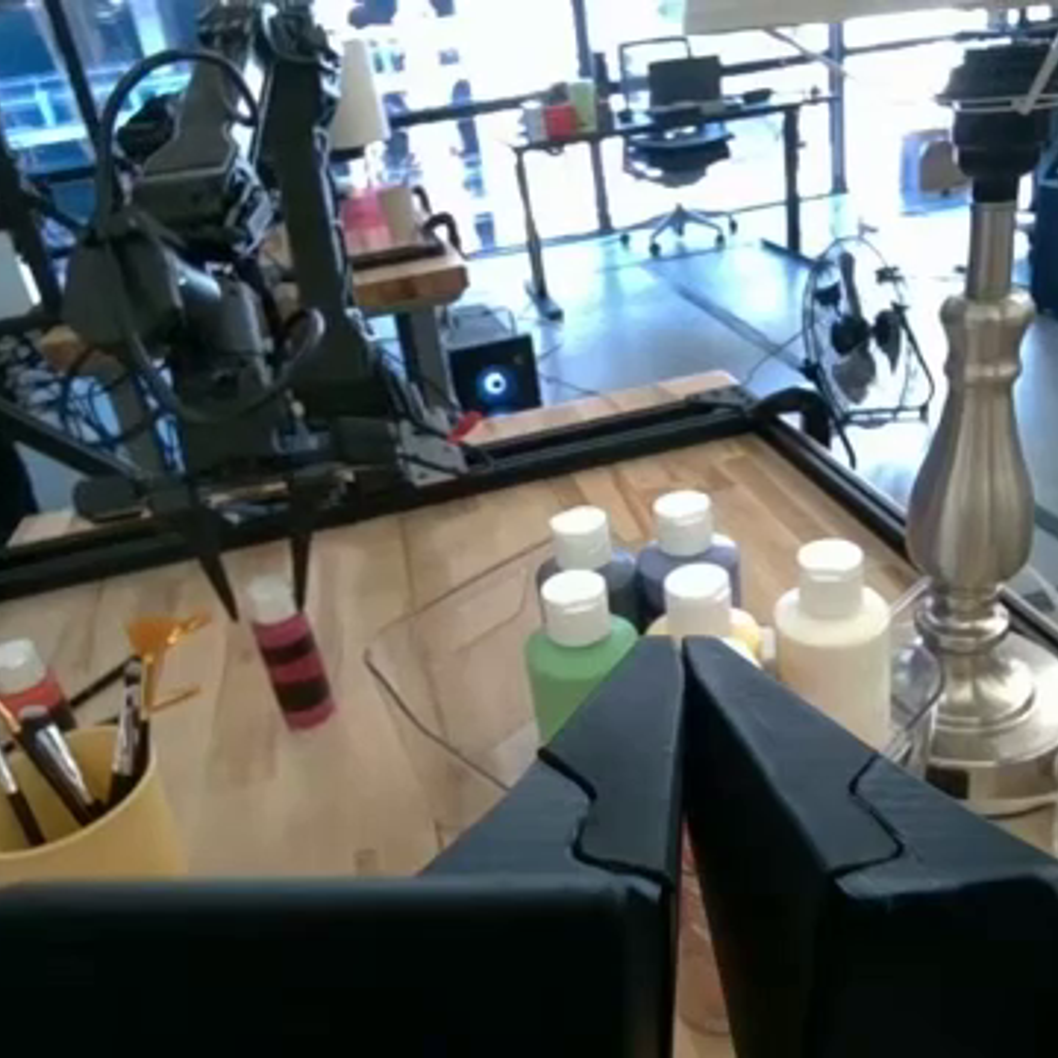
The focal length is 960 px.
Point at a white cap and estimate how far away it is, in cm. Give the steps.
Location: (574, 601)
Opposite edges: (576, 571), (576, 645)
Size in pixels = 645 - 571 = 74 px
True size ~ 3.0 cm
Depth = focal length * true size / size in pixels = 960 * 3.0 / 74 = 38.9 cm
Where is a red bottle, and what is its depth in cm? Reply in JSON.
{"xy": [280, 627], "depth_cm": 58.6}
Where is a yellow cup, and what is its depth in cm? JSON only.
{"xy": [124, 847], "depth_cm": 40.9}
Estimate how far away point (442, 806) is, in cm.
53.0
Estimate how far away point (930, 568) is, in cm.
47.6
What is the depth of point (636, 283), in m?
4.262
